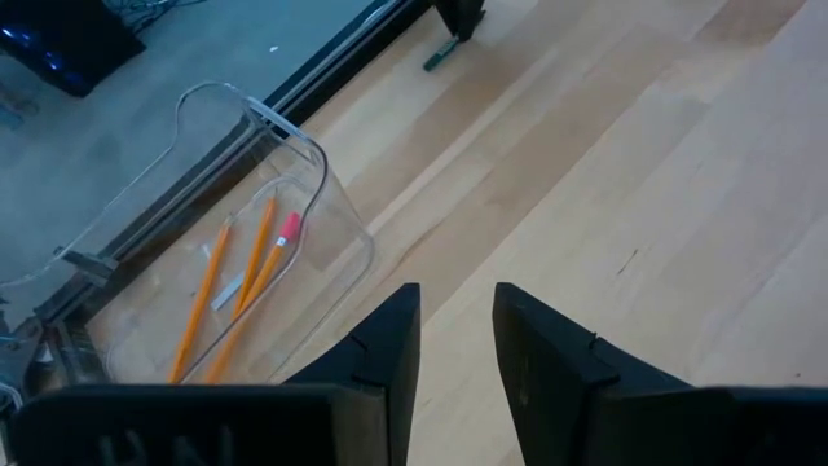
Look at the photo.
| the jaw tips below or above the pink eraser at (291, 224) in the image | below |
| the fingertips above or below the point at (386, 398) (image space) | above |
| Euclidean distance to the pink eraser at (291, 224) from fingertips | 11.3 inches |
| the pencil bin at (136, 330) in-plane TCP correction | 10.2 inches to the left / 5.8 inches down |
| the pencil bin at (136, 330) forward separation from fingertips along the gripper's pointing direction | 8.6 inches |
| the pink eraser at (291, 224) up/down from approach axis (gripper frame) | 2.4 inches down |
